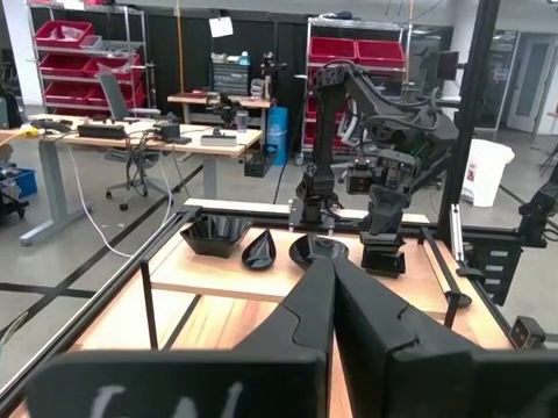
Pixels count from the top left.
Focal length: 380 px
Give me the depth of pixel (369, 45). 3.645 m
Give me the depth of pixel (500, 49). 4.536 m
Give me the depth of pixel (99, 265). 2.336 m
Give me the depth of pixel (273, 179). 3.725 m
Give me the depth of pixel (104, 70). 3.780 m
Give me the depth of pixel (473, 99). 0.865 m
